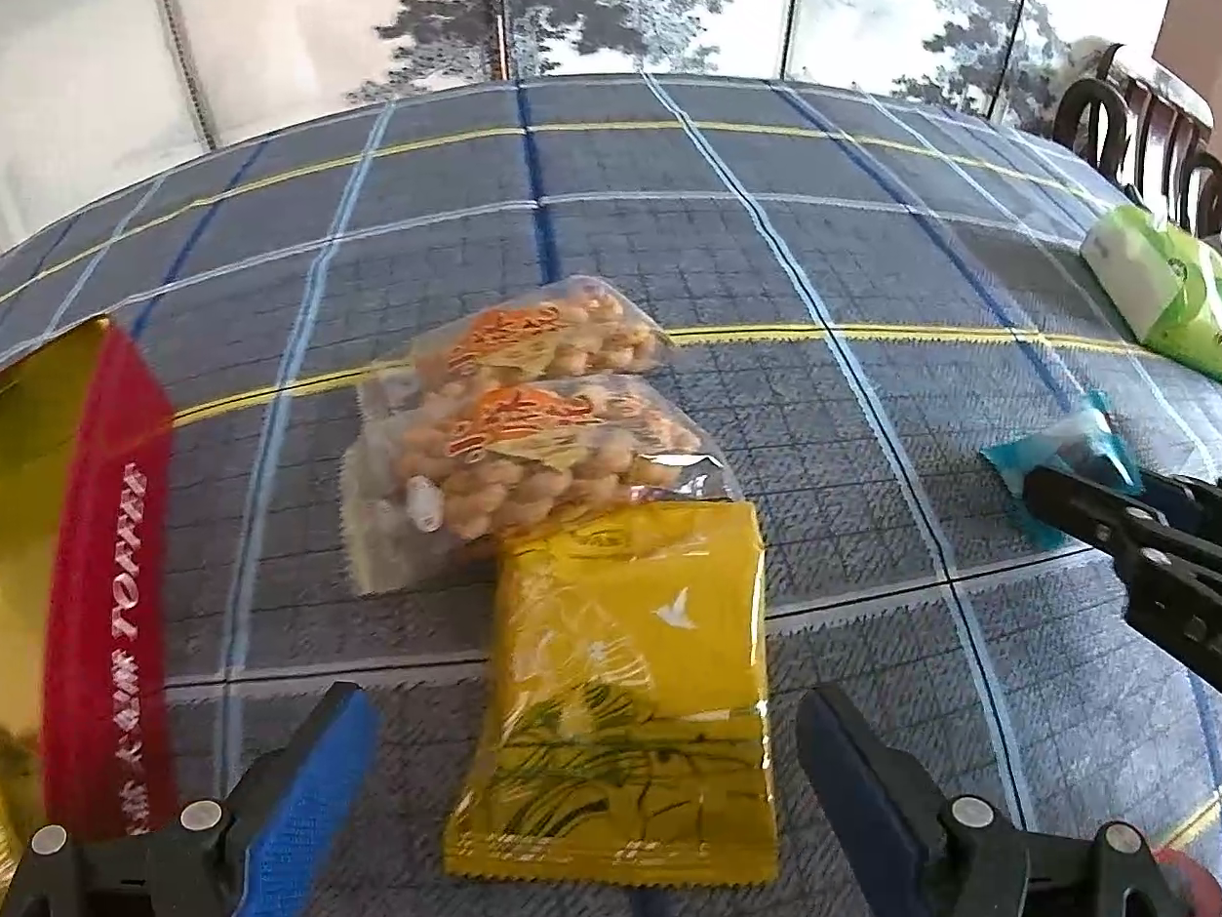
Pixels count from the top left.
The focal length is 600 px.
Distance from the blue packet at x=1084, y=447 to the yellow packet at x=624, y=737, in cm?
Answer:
17.3 cm.
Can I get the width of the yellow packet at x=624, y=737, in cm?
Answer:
6.0 cm.
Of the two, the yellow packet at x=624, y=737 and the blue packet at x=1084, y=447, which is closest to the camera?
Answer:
The yellow packet.
